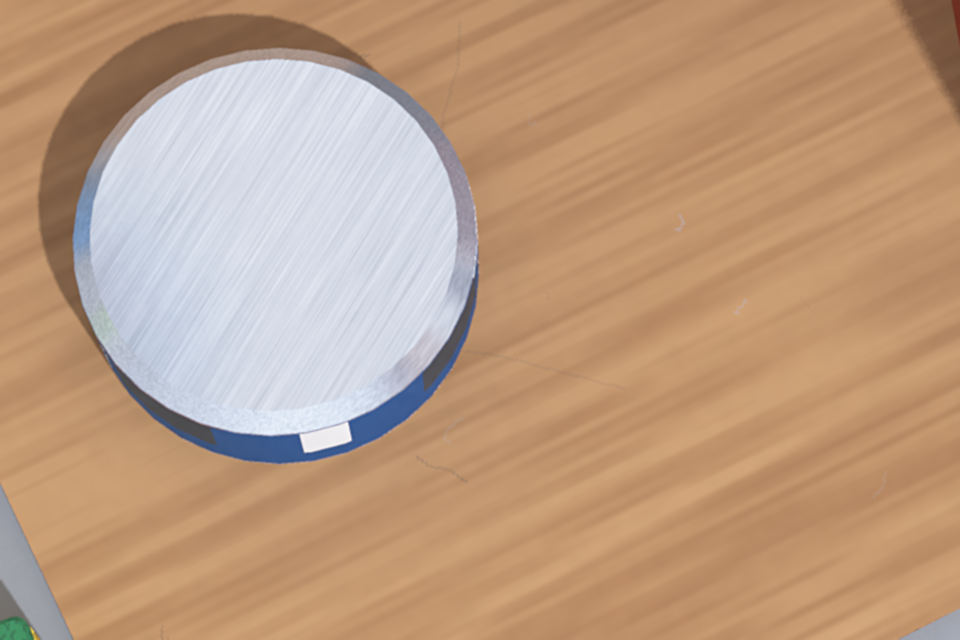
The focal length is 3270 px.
Prompt: Are the camera and the spot at pixel (498, 156) separated by more than 40 cm? Reply YES or NO.
Response: YES

Prompt: Please determine how far apart the spot at pixel (343, 176) and the can at (278, 255) are. [cm] Just the number.
Response: 2.2

Prompt: the camera and the can at (278, 255) less than 100 cm apart? Reply YES or NO.
Response: YES

Prompt: Distance from camera to the spot at pixel (184, 186): does it exceed 100 cm? Reply YES or NO.
Response: NO

Prompt: distance from the spot at pixel (381, 397) to the spot at pixel (184, 186), in cm? Just the number.
Response: 6.1

Prompt: How much distance separates the camera from the spot at pixel (381, 397), in cm? Just the number.
Response: 67.6

Prompt: How far does the spot at pixel (824, 299) lie from the point of view of this shot, in cm? Just the number.
Response: 71.4

Prompt: Give me the depth of the spot at pixel (729, 339). [cm] Just the number.
Response: 71.2

